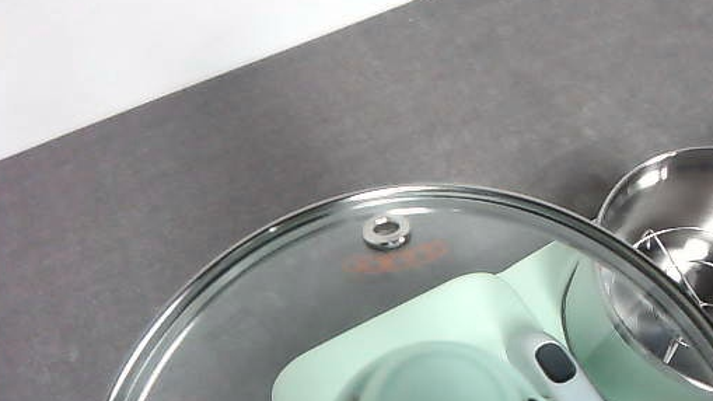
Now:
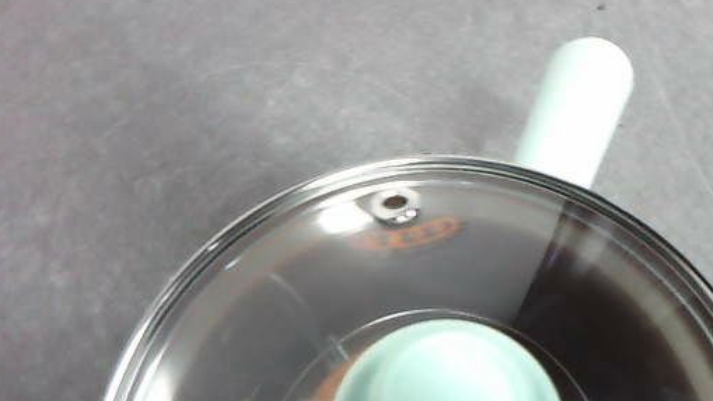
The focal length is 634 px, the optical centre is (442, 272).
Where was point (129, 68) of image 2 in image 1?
[503, 70]
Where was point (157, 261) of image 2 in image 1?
[510, 184]
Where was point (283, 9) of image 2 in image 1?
[601, 53]
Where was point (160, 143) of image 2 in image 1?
[518, 118]
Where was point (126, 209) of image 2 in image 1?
[495, 151]
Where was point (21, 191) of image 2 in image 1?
[437, 127]
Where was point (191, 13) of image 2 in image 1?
[543, 44]
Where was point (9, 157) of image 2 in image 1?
[430, 106]
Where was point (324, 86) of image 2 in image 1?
[620, 106]
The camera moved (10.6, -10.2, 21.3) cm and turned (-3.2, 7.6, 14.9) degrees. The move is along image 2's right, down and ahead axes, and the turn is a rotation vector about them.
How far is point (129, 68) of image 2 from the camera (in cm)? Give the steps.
Match in image 1: (503, 70)
Lens distortion: small
Without the rotation = (503, 70) rotated by (3.2, -7.6, -14.9) degrees = (360, 32)
Shift in x = 360 - 129 = 231 px
Pixels from centre = 360 - 442 = -82 px
Depth = (focal length · move right - pixels from centre · move ahead) / shift = (634 · 10.6 - (-82) · 21.3) / 231 = (6720.4 - (-1746.6)) / 231 = 8467 / 231 = 36.7 cm
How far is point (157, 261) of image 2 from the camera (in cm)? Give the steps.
Match in image 1: (510, 184)
Lens distortion: small
Without the rotation = (510, 184) rotated by (3.2, -7.6, -14.9) degrees = (397, 144)
Shift in x = 397 - 157 = 240 px
Pixels from centre = 397 - 442 = -45 px
Depth = (focal length · move right - pixels from centre · move ahead) / shift = (634 · 10.6 - (-45) · 21.3) / 240 = (6720.4 - (-958.5)) / 240 = 7678.9 / 240 = 32.0 cm
